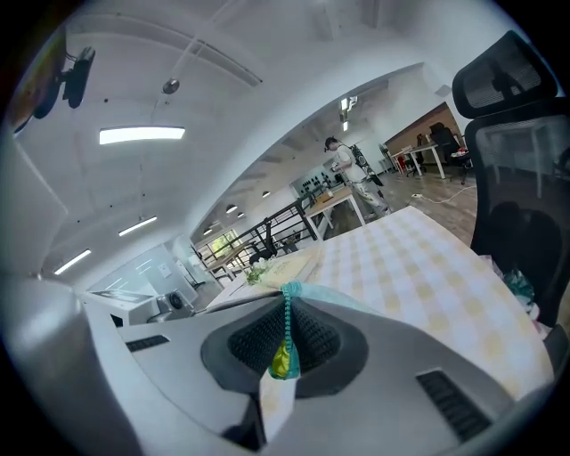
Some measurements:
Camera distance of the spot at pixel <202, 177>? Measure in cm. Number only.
317.6
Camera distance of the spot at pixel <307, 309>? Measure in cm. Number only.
8.3
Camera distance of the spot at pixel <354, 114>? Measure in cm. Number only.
388.1
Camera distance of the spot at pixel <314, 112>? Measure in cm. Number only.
183.9
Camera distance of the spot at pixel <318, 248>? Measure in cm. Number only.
66.3
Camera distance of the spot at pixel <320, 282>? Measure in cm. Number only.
41.2
